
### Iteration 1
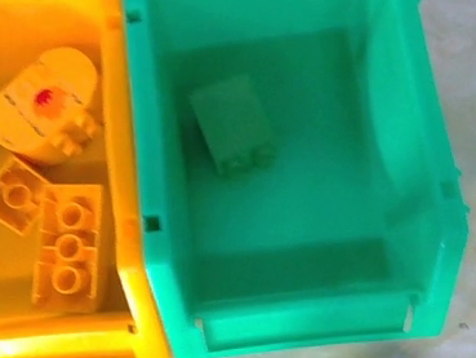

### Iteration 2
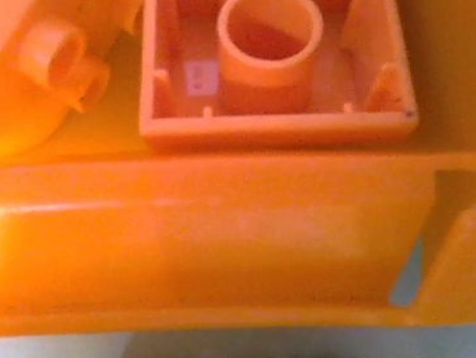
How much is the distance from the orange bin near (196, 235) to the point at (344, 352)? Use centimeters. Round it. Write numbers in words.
Five centimetres
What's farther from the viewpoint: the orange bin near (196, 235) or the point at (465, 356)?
The point at (465, 356)
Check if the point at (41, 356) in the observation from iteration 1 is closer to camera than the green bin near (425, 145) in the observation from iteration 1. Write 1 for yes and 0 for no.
0
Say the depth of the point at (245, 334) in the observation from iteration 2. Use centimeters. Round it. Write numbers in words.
Nine centimetres
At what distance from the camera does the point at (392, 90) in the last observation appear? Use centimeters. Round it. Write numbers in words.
Six centimetres
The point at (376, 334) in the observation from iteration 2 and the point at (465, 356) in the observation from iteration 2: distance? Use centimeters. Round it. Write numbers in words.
Two centimetres
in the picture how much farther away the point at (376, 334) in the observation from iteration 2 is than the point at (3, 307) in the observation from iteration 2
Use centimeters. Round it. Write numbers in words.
Three centimetres
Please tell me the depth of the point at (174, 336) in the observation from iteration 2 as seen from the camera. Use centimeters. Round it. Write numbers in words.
Nine centimetres
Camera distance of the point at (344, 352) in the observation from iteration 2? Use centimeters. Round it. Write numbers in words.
Nine centimetres
